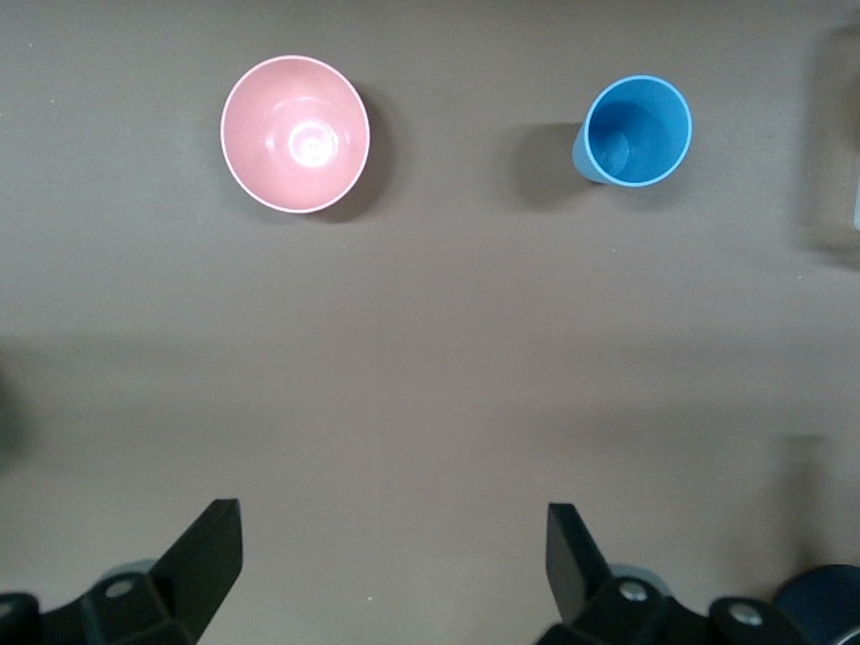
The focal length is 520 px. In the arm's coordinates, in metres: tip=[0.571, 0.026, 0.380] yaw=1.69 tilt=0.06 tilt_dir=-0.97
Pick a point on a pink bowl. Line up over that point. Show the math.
Pink bowl: at (293, 120)
Going straight down, the gripper lands at: (438, 329)
Error right in the image ~ -0.137 m
Error up in the image ~ 0.209 m
Image right, in the arm's axes = (cos(yaw), sin(yaw)) = (cos(1.69), sin(1.69)) = (-0.119, 0.993)
Image up, in the arm's axes = (-sin(yaw), cos(yaw)) = (-0.993, -0.119)
Move = error right * image right + error up * image up = -0.137 * (-0.119, 0.993) + 0.209 * (-0.993, -0.119) = (-0.191, -0.161) m
Goal = tip + move = (0.571, 0.026) + (-0.191, -0.161) = (0.380, -0.135) m
Distance to move = sqrt((-0.191)**2 + (-0.161)**2) = 0.250 m
Lined up to begin with (within 0.02 m)? 0.250 >= 0.02, so no
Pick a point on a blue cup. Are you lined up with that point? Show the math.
Blue cup: at (634, 137)
Going straight down, the gripper lands at: (438, 329)
Error right in the image ~ 0.186 m
Error up in the image ~ 0.184 m
Image right, in the arm's axes = (cos(yaw), sin(yaw)) = (cos(1.69), sin(1.69)) = (-0.119, 0.993)
Image up, in the arm's axes = (-sin(yaw), cos(yaw)) = (-0.993, -0.119)
Move = error right * image right + error up * image up = 0.186 * (-0.119, 0.993) + 0.184 * (-0.993, -0.119) = (-0.205, 0.163) m
Goal = tip + move = (0.571, 0.026) + (-0.205, 0.163) = (0.366, 0.189) m
Distance to move = sqrt((-0.205)**2 + 0.163**2) = 0.262 m
Lined up (within 0.02 m)? 0.262 >= 0.02, so no
